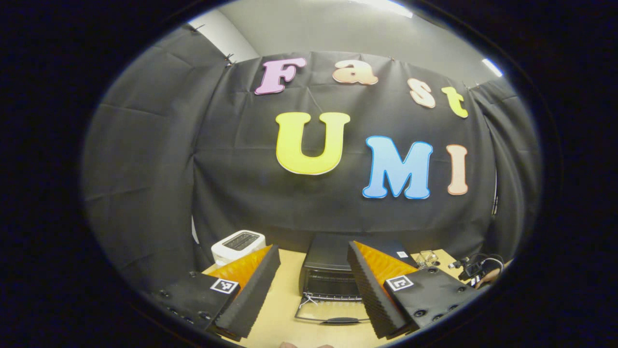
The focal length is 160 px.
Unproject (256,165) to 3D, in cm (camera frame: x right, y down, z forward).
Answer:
(-25.5, -6.8, 72.1)

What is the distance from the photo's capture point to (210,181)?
2.499 ft

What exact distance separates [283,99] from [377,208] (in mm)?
780

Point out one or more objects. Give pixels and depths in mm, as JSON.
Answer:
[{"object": "black electric oven", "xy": [330, 254], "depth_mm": 410}, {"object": "white toaster", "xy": [238, 244], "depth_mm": 473}]

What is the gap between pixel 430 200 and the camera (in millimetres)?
597

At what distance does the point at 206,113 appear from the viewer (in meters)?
0.766

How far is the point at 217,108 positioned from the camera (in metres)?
0.761

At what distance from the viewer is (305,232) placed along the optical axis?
2.319 feet

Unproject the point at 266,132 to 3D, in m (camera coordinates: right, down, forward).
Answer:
(-0.210, -0.255, 0.720)

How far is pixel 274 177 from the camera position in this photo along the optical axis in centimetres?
70.8

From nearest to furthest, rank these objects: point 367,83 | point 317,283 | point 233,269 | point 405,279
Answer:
1. point 405,279
2. point 233,269
3. point 317,283
4. point 367,83

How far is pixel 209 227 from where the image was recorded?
776 millimetres

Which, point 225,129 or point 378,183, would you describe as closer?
point 378,183

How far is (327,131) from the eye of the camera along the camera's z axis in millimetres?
673

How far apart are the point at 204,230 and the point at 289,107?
96.9 cm

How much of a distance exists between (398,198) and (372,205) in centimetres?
13.2

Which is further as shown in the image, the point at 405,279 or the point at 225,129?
the point at 225,129

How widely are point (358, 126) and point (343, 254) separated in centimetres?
60.3
